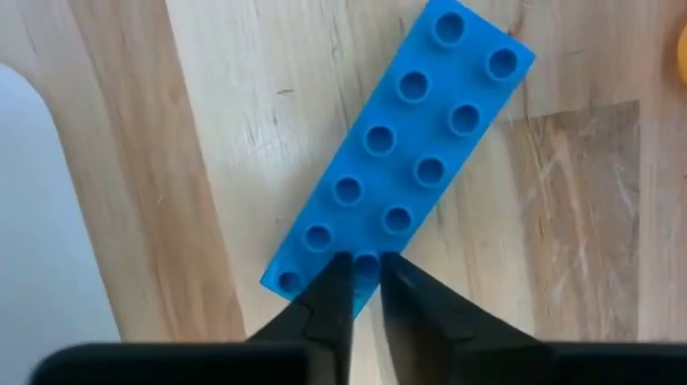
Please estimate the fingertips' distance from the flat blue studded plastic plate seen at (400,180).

1.1 in

